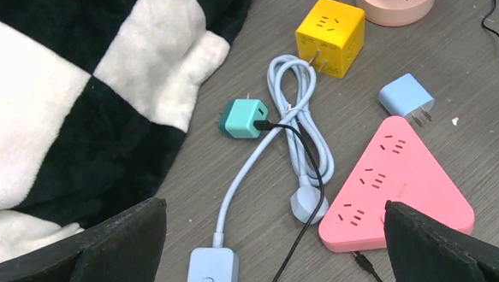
Find the distance between the spot at (440,180) and the camera.
Options: 316 mm | 152 mm | 219 mm
Answer: 316 mm
Roughly how much farther back than the spot at (452,173) is the spot at (251,53)?
Options: 139 mm | 78 mm
Answer: 139 mm
Is it the spot at (377,52) or the spot at (91,247) that's closer to the camera?
Options: the spot at (91,247) | the spot at (377,52)
Answer: the spot at (91,247)
How long would a straight line from the spot at (497,163) to the spot at (251,53) be?
Options: 163 mm | 319 mm | 228 mm | 447 mm
Answer: 319 mm
Need depth of the spot at (138,276) from the camera.
Options: 122 mm | 189 mm
Answer: 122 mm
If I drew a straight line from the spot at (377,52) to the spot at (452,173), how long would it be?
Options: 551 mm | 311 mm | 176 mm
Answer: 176 mm
